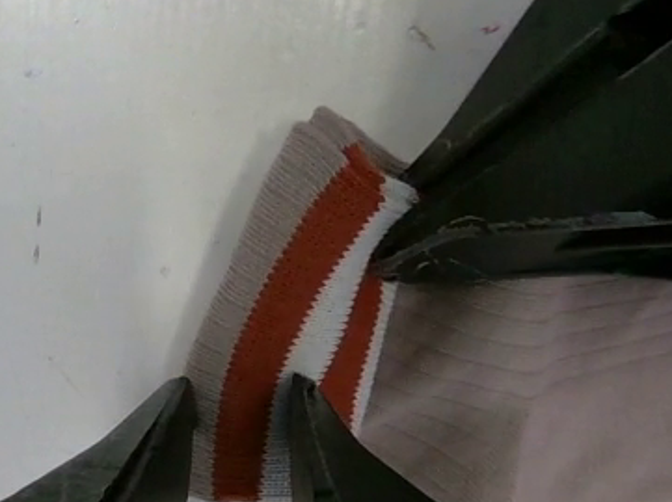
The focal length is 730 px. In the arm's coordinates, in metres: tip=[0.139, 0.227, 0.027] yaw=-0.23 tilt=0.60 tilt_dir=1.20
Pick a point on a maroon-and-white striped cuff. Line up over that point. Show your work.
Maroon-and-white striped cuff: at (296, 311)
Going straight down, the gripper lands at: (237, 386)
Offset right in the picture ≈ 0.012 m
Offset up in the picture ≈ 0.016 m
Picture right, in the arm's axes = (cos(yaw), sin(yaw)) = (cos(-0.23), sin(-0.23)) = (0.974, -0.228)
Picture up, in the arm's axes = (-sin(yaw), cos(yaw)) = (0.228, 0.974)
Move = offset right · picture right + offset up · picture up = 0.012 · (0.974, -0.228) + 0.016 · (0.228, 0.974) = (0.015, 0.013) m
New position = tip + move = (0.139, 0.227) + (0.015, 0.013) = (0.154, 0.240) m
Length of the move = √(0.015² + 0.013²) = 0.01985 m
Lined up to begin with (within 0.02 m)? 0.01985 < 0.02, so yes
